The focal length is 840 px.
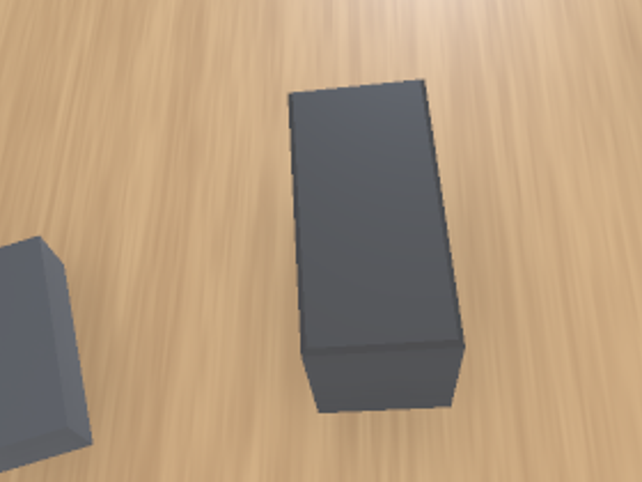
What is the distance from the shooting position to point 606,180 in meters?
0.23

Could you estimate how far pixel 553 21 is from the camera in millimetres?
257

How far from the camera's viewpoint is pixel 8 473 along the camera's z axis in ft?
0.69

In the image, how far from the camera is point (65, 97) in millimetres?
259

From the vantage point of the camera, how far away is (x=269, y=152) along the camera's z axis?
0.24 metres

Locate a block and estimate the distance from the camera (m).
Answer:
[372, 251], 0.177 m

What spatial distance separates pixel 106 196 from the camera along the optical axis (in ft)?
0.80

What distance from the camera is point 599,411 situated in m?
0.21

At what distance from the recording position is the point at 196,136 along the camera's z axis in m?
0.25
